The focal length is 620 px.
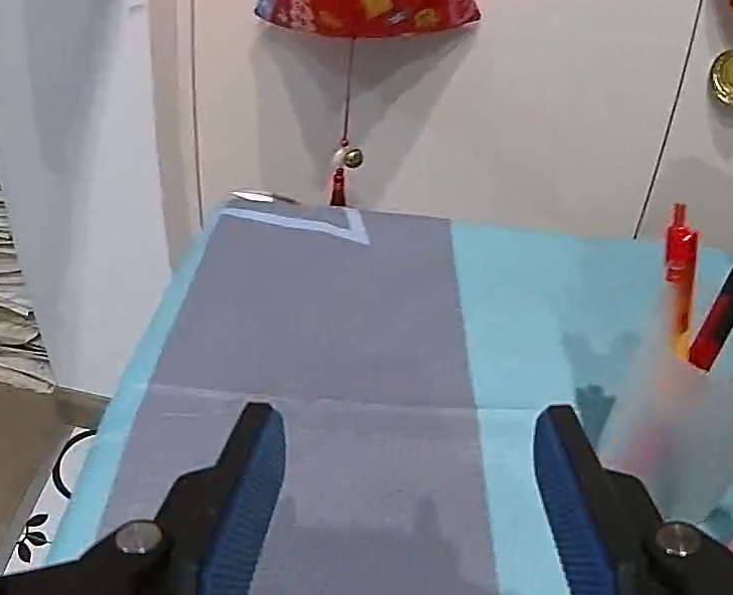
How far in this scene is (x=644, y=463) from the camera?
238 mm

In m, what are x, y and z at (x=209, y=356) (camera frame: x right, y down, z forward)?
(-0.084, 0.032, 0.321)

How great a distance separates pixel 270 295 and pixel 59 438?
71.2 cm

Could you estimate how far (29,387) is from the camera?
0.948m

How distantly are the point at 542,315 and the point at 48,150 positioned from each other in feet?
1.829

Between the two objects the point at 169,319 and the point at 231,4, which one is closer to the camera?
the point at 169,319

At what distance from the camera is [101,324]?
76.7 centimetres

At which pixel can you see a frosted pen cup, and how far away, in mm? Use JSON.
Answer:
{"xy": [690, 425], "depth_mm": 213}

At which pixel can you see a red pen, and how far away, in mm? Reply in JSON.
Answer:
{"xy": [678, 261], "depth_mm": 221}

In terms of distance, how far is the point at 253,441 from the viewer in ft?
0.355

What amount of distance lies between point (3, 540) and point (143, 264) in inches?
18.41

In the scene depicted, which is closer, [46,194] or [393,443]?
[393,443]

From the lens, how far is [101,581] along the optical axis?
0.070 meters

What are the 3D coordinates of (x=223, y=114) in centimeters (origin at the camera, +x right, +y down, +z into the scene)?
(-15.9, -19.8, 64.2)

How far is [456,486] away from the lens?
26.8cm

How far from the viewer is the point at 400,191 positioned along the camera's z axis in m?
0.677

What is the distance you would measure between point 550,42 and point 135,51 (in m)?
0.412

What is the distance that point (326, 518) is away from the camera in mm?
251

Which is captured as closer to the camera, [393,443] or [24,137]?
[393,443]
